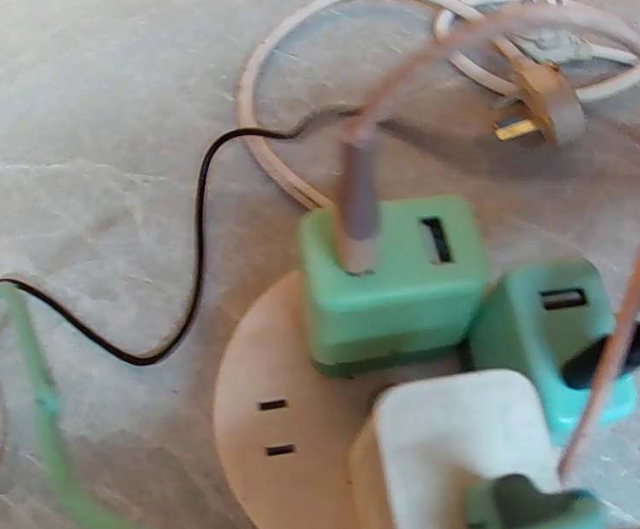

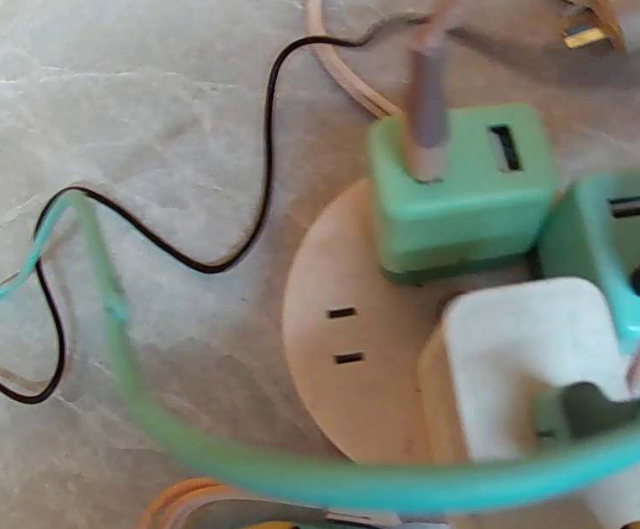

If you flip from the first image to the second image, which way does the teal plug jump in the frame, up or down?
up
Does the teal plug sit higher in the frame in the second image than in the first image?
yes
